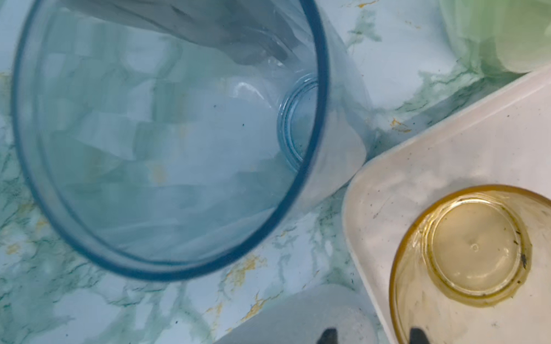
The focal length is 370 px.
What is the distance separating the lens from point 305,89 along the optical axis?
0.738ft

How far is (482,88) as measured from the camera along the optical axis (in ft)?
0.59

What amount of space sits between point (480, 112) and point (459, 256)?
0.07m

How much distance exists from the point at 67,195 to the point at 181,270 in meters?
0.04

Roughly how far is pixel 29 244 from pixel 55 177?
236mm

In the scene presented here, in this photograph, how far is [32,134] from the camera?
11.3cm

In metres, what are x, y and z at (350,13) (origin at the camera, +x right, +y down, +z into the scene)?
(0.046, -0.089, 0.211)

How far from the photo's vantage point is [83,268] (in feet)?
0.98

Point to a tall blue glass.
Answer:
(167, 88)

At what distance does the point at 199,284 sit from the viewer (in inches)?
10.29

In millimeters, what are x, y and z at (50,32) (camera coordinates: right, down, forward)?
(-56, -35, 112)

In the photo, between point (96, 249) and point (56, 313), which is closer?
point (96, 249)

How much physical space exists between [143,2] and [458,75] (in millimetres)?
155

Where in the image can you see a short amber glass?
[503,304]

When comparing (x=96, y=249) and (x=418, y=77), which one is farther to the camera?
(x=418, y=77)

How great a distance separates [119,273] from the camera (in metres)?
0.10

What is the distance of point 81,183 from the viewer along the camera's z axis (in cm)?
11.5

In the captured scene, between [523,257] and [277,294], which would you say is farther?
[277,294]

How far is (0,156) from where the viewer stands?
0.33 metres
